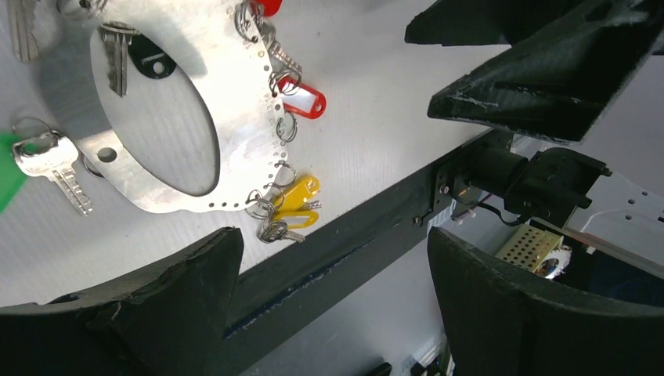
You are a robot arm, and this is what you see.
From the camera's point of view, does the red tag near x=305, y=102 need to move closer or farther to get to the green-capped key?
Closer
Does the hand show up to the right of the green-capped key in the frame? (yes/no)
Yes
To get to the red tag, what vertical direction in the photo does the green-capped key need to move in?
Up
